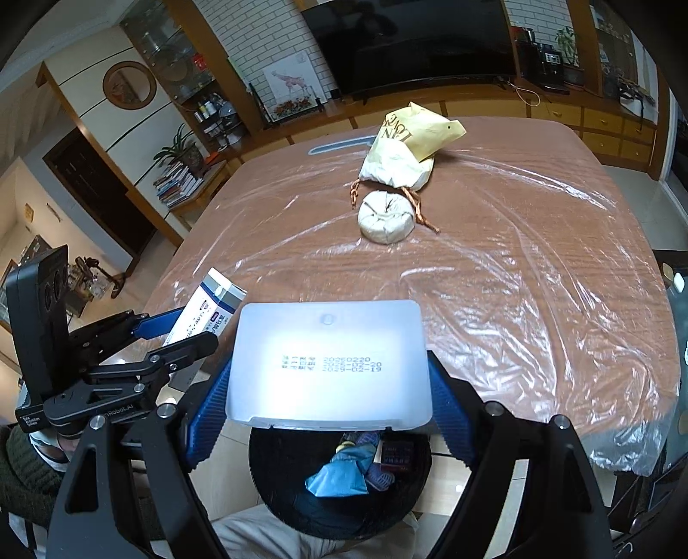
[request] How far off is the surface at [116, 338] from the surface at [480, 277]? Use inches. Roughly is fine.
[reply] 12 inches
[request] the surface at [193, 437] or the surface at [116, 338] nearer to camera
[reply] The surface at [193, 437]
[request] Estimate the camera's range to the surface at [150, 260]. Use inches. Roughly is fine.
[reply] 97 inches
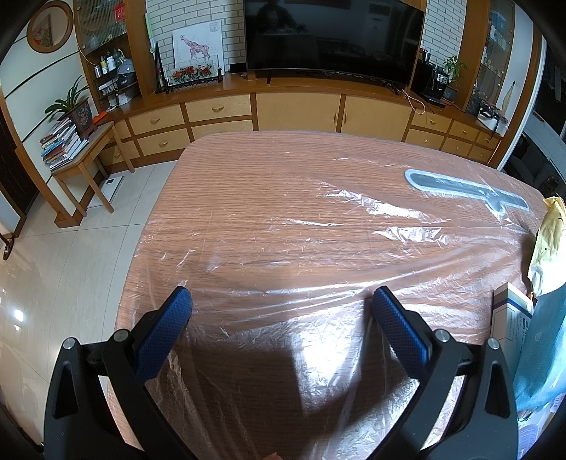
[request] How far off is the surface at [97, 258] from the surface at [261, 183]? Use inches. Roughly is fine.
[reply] 53 inches
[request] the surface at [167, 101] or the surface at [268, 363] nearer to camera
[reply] The surface at [268, 363]
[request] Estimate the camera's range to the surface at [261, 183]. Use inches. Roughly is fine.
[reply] 6 inches
